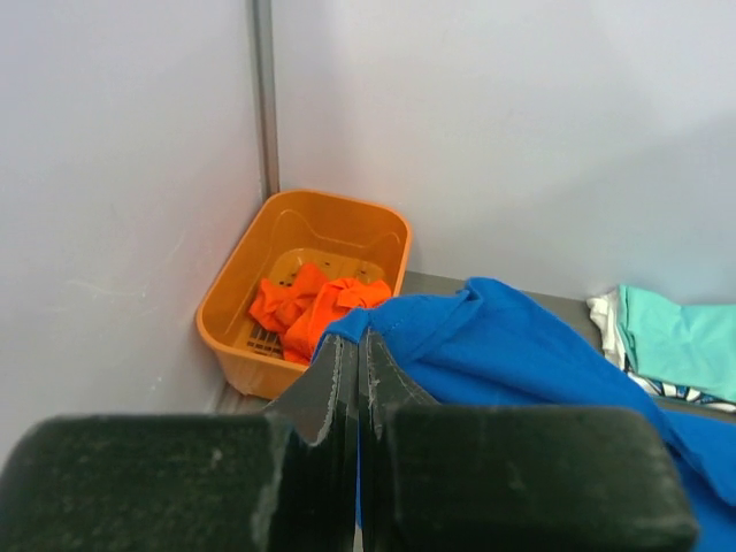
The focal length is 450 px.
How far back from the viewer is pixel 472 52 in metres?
0.65

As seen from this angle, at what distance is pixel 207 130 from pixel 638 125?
2.064 ft

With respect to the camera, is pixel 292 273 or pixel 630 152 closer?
pixel 630 152

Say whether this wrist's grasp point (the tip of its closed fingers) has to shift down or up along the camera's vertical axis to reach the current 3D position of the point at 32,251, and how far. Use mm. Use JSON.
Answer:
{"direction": "up", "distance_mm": 38}

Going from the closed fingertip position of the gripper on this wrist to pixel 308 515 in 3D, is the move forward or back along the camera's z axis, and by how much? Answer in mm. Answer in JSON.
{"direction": "back", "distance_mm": 102}

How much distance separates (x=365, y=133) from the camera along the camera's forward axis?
76.2 cm

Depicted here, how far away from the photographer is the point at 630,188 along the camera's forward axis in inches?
29.81

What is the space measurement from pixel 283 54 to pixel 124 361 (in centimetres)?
49.5

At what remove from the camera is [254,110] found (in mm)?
717

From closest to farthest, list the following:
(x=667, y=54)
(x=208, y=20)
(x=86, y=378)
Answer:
1. (x=86, y=378)
2. (x=208, y=20)
3. (x=667, y=54)

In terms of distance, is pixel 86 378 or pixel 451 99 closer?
pixel 86 378

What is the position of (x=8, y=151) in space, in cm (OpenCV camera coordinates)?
(-23.7, -8.4, 29.3)

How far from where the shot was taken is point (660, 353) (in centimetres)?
82.0

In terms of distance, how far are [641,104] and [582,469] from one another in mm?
785

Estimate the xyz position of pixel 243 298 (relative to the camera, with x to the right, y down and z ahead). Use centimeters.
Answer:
(-22.1, 3.5, 79.2)

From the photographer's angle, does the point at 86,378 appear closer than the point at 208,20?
Yes

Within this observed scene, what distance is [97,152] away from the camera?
37.6 centimetres

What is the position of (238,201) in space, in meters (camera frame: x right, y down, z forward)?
(-0.211, -0.124, 0.728)

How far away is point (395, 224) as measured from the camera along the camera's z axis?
2.751 ft

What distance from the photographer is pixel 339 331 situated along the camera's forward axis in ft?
0.43

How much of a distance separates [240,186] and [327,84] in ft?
0.70

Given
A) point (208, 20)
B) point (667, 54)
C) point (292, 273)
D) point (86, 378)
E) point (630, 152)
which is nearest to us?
point (86, 378)

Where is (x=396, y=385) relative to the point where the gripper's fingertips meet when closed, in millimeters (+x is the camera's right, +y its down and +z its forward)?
(9, 3, -60)

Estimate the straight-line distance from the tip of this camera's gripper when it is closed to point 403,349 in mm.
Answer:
21

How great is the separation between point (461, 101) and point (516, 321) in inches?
23.10

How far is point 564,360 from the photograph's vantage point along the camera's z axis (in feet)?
0.59

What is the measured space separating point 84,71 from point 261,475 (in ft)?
1.37
